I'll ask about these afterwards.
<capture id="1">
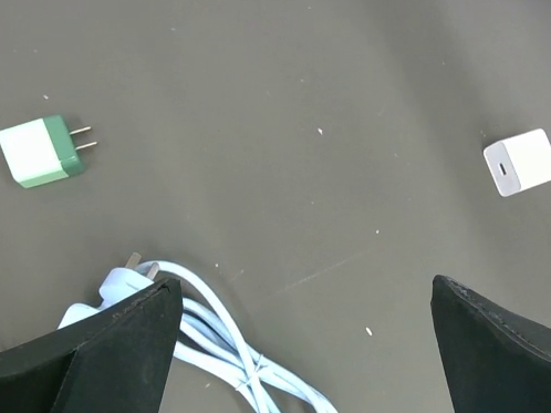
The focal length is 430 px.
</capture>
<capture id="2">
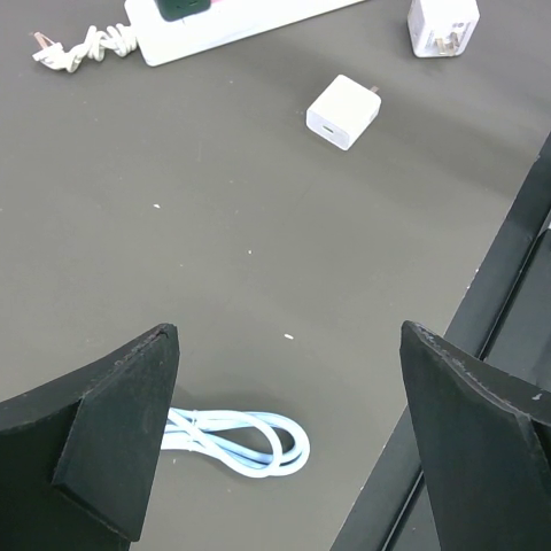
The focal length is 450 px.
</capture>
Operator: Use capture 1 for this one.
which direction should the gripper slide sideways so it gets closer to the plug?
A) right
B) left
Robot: B
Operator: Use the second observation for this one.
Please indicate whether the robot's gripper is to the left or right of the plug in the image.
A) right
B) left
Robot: B
